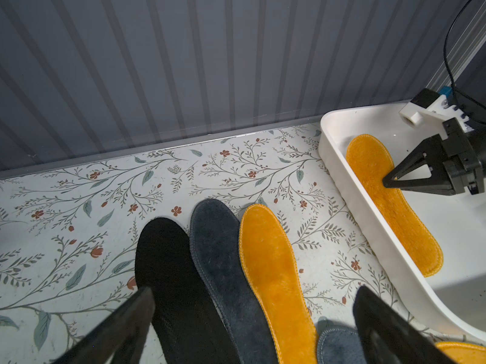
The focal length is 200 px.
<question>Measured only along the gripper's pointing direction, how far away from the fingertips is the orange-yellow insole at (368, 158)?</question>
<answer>28.1cm</answer>
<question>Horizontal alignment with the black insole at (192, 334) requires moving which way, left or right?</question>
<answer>left</answer>
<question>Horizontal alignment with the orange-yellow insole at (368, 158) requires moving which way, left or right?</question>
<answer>right</answer>
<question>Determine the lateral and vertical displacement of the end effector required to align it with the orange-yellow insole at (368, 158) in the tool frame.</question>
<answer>right: 20.8cm, down: 4.2cm</answer>
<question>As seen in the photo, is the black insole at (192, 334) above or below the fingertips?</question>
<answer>below</answer>
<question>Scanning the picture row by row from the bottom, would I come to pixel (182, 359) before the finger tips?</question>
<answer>yes</answer>
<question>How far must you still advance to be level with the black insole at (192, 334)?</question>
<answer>7.3cm</answer>
